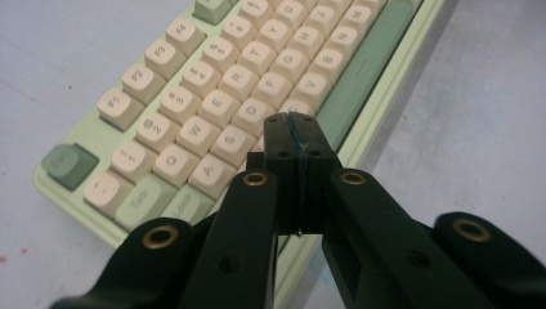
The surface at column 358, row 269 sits 7.0 cm from the camera.
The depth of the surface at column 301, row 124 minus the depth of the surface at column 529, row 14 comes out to -8.4 cm.
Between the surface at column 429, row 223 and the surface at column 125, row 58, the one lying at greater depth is the surface at column 125, row 58.
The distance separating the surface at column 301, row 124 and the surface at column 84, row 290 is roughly 14.4 cm.
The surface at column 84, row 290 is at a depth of 14.6 cm.
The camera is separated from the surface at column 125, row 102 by 14.6 cm.
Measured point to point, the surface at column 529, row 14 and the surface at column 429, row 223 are 16.5 cm apart.
